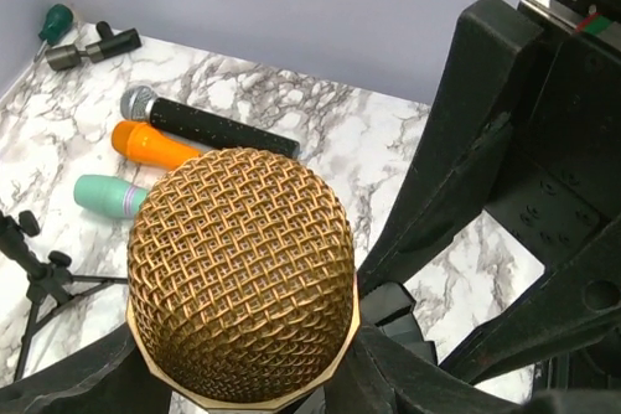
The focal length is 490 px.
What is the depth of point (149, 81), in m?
0.669
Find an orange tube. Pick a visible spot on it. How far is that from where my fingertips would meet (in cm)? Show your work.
Where the fingertips would meet: at (255, 307), depth ≈ 14.9 cm
Orange tube: at (139, 141), depth ≈ 56.4 cm
Ahead = object depth − fingertip depth = 56.4 − 14.9 = 41.5 cm
Right of the fingertips ≈ -15.3 cm
Down from the fingertips ≈ -14.0 cm
Straight-line distance = √(ahead² + right² + down²) = √(41.5² + (-15.3)² + (-14.0)²) = 46.4 cm
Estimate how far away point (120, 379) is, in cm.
8.8
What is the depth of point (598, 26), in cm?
11.8
